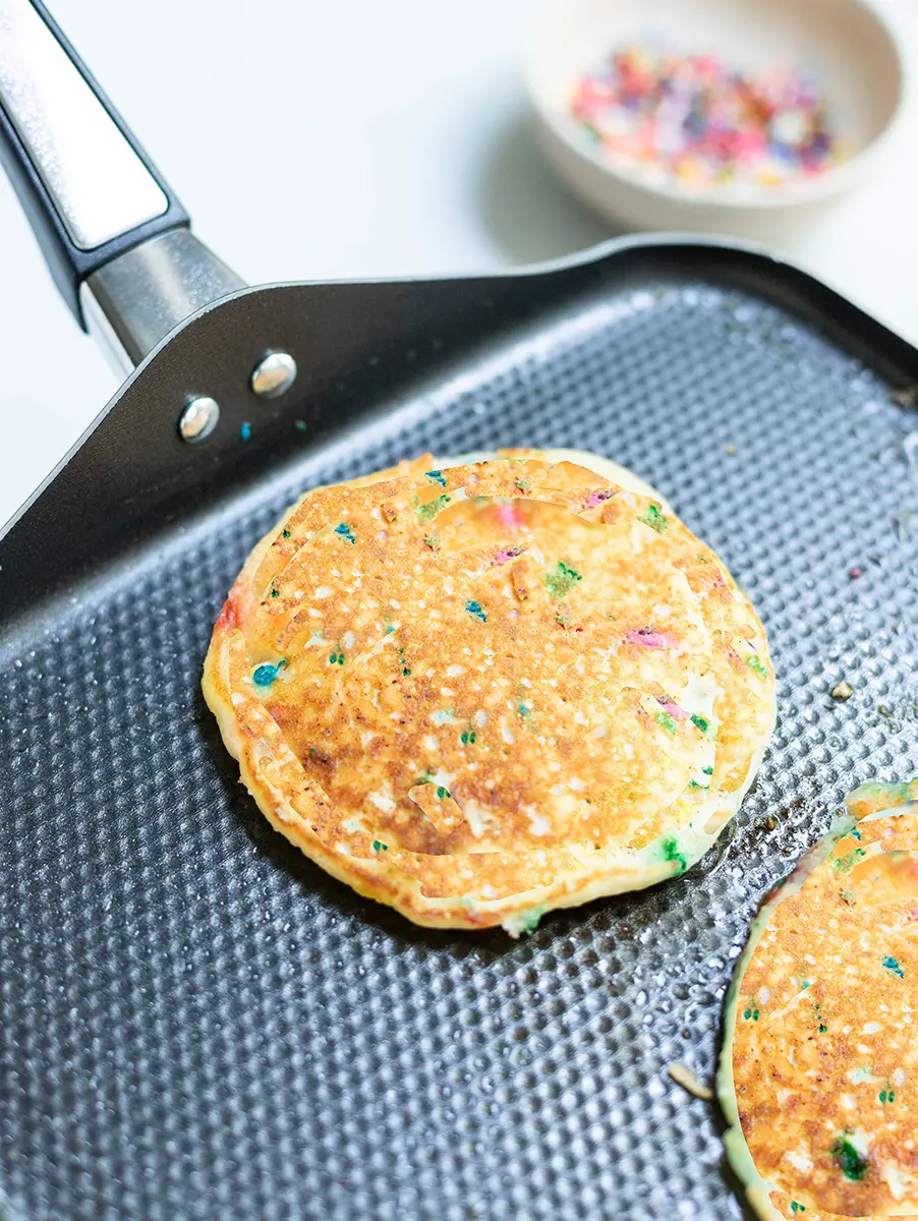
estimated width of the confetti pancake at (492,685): 4.1 inches
